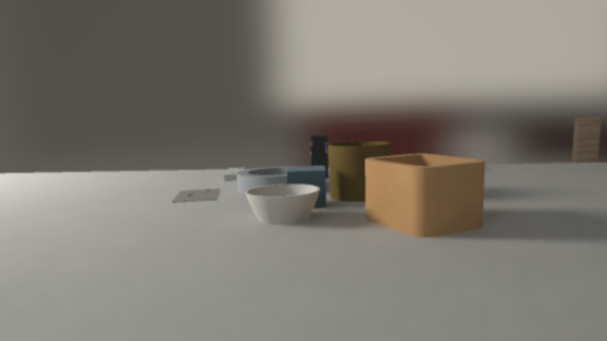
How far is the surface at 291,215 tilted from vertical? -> 25 deg
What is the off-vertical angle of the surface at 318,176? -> 1 deg
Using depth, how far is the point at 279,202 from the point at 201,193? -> 23.0 cm
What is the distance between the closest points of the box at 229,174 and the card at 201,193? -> 7.5 cm
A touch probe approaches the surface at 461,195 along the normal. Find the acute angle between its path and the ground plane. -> 0 deg
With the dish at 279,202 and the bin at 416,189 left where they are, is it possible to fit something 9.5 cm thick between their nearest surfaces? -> Nope
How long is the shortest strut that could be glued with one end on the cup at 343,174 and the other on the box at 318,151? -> 11.5 cm
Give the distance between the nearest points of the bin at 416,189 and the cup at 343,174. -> 6.2 cm
